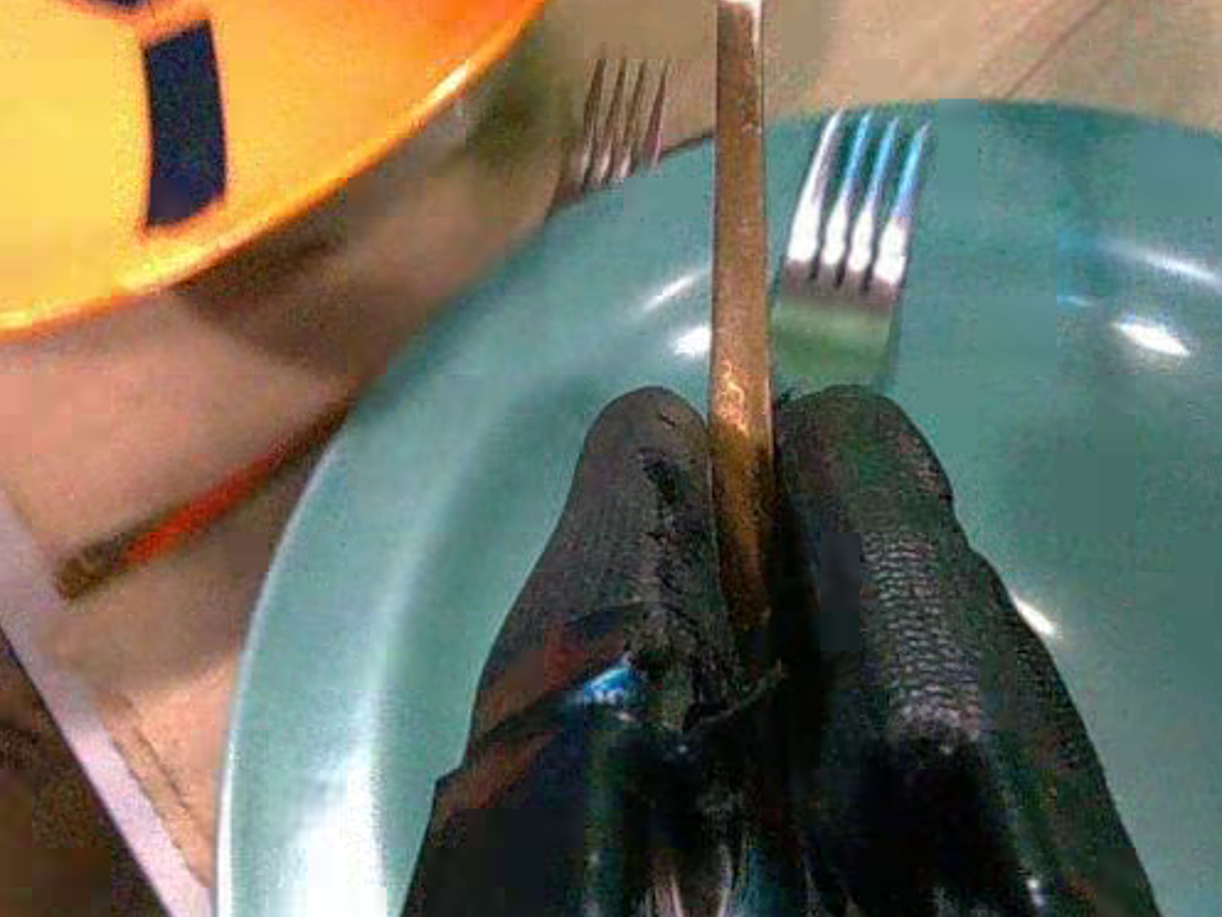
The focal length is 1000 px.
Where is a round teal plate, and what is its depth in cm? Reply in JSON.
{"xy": [1173, 341], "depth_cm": 16.8}
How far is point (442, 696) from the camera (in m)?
0.16
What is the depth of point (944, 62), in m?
0.25
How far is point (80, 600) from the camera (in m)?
0.20
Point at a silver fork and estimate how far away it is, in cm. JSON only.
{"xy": [846, 260], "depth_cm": 17.8}
